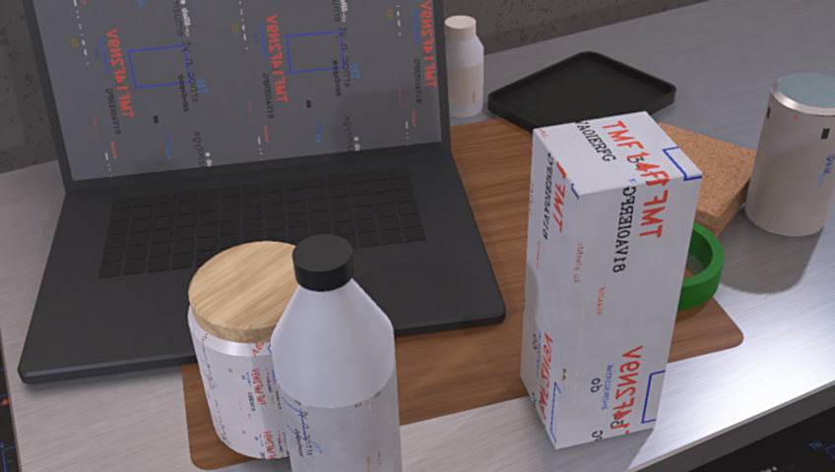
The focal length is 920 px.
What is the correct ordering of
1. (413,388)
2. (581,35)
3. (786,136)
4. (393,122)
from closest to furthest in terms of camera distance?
1. (413,388)
2. (786,136)
3. (393,122)
4. (581,35)

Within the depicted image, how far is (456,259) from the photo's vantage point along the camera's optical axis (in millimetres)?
733

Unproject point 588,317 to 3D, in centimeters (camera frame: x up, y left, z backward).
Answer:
(-4.7, -9.8, -52.5)

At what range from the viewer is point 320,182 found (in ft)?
2.708

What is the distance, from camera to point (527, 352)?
24.26 inches

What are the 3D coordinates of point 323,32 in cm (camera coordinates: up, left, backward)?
(18.0, 8.3, -80.9)

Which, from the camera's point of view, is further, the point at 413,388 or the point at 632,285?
the point at 413,388

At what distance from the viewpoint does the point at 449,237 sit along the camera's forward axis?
29.76 inches

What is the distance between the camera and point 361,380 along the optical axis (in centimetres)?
46.9

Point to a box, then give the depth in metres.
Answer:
[604, 272], 0.508 metres

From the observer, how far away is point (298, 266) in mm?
447

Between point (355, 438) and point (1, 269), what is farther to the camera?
point (1, 269)

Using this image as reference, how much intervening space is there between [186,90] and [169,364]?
27.0cm

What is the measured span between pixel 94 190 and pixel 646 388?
1.715 ft

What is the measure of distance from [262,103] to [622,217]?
0.434m

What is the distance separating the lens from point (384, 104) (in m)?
0.841

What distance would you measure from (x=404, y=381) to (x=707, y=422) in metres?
0.206

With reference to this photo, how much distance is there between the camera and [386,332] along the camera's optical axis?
483 mm
